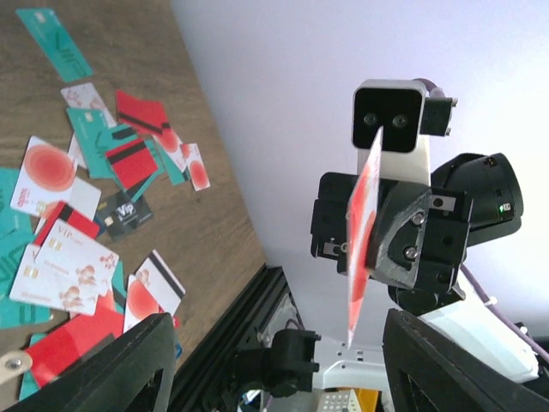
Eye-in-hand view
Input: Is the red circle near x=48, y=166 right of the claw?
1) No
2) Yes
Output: 1)
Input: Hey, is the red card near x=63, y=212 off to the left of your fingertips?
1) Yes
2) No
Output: 1)
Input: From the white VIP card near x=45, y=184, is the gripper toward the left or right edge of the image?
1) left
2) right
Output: 2)
